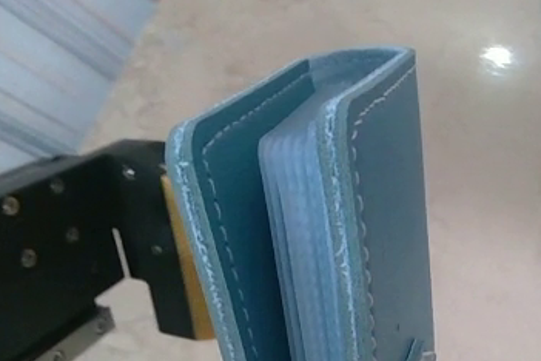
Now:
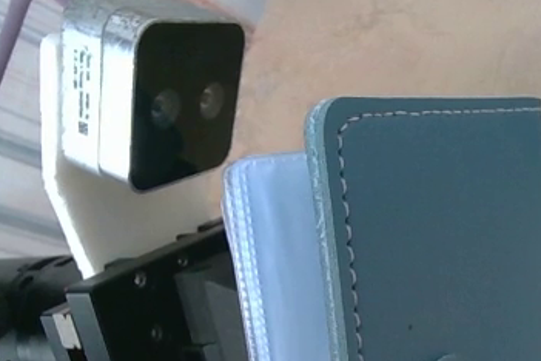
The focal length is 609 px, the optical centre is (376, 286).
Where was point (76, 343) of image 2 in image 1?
moved
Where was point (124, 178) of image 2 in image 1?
moved
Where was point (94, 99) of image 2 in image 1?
moved
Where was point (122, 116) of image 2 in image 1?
moved
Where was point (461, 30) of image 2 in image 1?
[400, 20]
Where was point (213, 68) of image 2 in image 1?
moved
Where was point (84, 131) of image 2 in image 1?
moved
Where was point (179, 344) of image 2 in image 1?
moved
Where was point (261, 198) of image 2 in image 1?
moved
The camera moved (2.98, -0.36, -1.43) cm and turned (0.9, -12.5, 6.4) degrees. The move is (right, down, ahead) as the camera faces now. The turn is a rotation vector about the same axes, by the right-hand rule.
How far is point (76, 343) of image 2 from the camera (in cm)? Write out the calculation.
In image 1: it moved, so can't triangulate
Estimated depth ≈ 15.8 cm
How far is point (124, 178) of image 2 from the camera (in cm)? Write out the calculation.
In image 1: it moved, so can't triangulate
Estimated depth ≈ 14.9 cm
